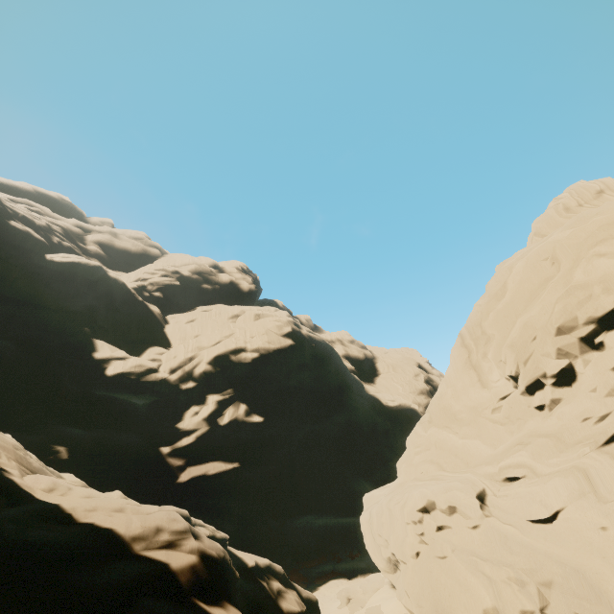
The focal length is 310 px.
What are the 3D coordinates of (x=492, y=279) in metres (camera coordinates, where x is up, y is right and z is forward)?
(2.22, 15.09, 24.95)

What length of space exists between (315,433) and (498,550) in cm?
3772

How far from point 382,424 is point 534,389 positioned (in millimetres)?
46684

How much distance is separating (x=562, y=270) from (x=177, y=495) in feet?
132

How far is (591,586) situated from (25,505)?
18.5m

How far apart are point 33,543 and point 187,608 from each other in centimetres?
329

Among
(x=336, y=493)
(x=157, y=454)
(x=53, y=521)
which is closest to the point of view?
(x=53, y=521)

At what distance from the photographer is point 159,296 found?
5838 cm

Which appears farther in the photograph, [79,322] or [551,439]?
[79,322]

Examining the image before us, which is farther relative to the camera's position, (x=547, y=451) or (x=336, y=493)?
(x=336, y=493)

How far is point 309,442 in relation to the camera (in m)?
47.3

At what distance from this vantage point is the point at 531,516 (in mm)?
14477

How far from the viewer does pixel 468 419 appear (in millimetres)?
21203

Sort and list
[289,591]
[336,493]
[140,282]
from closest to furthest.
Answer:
1. [289,591]
2. [336,493]
3. [140,282]

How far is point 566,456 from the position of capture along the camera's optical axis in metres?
15.1

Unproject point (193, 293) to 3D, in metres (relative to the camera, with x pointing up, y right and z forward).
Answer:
(2.96, -24.21, 65.38)

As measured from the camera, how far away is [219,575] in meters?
7.55

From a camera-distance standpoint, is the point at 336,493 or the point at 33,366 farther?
the point at 336,493

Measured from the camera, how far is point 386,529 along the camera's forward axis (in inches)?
787

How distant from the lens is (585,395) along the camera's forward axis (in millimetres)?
15789

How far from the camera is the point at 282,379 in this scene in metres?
49.4

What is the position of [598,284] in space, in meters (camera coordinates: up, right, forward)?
(1.18, 15.22, 16.05)

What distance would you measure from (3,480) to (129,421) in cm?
3589
